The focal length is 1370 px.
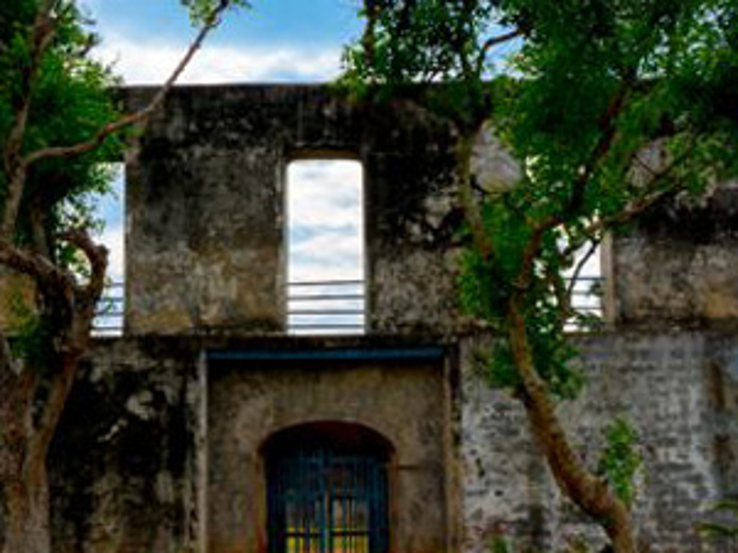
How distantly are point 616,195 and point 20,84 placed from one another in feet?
12.2

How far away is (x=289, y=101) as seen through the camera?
15897mm

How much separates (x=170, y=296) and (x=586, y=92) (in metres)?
8.35

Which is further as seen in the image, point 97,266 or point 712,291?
point 712,291

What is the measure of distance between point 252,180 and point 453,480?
409 centimetres

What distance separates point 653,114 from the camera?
8327mm

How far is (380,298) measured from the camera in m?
15.6

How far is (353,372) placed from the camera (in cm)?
1528

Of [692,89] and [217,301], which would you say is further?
[217,301]

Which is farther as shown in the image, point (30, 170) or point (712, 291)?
point (712, 291)

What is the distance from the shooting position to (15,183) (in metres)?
8.18

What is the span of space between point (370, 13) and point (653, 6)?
89.4 inches

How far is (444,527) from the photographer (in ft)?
49.6

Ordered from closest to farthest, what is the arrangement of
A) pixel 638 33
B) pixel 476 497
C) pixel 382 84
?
pixel 638 33, pixel 382 84, pixel 476 497

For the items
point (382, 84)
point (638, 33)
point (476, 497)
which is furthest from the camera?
point (476, 497)

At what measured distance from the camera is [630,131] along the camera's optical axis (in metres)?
8.38

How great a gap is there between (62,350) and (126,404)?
6.23 metres

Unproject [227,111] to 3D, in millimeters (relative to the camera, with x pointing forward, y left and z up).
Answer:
(15819, 1644, 1913)

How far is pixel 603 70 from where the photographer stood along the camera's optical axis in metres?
8.01

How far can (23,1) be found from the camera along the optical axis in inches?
347

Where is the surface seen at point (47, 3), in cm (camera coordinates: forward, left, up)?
(827, 197, 167)

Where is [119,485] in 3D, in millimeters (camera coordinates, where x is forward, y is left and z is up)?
(14555, 2681, -2246)

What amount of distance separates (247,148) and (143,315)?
7.43ft
